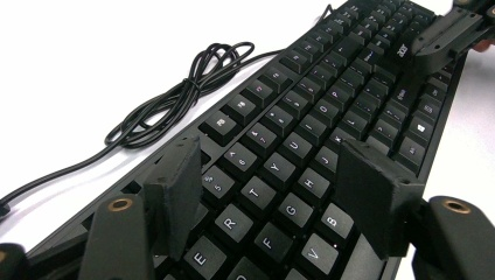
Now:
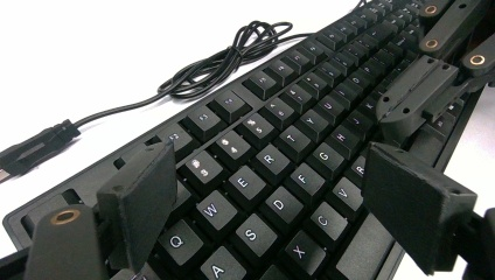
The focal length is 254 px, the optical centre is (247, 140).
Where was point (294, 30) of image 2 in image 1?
[258, 50]
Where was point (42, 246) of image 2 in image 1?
on the gripper
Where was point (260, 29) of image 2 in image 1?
[221, 52]
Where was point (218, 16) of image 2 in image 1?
[175, 39]
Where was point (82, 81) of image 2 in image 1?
[15, 137]
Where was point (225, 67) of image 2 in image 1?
[183, 102]
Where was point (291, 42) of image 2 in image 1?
[254, 64]
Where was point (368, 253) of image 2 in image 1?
out of view
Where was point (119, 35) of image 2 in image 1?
[60, 73]
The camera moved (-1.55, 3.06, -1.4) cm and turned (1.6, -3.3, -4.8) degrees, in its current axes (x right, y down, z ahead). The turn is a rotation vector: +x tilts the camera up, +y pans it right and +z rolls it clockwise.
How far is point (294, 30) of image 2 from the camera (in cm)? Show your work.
In image 1: (258, 50)
Lens distortion: small
Corrected for the turn = (258, 50) rotated by (-1.6, 3.3, 4.8) degrees = (280, 59)
Shift in y = 59 - 30 = 29 px
Pixels from centre = 59 - 140 = -81 px
Depth = (focal length × move down - pixels from centre × move ahead) / shift = (254 × 3.06 - (-81) × (-1.4)) / 29 = (777.24 - 113.4) / 29 = 663.84 / 29 = 22.9 cm
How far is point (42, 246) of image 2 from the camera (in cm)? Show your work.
In image 1: it moves with the camera, so can't triangulate
Estimated depth ≈ 4.9 cm
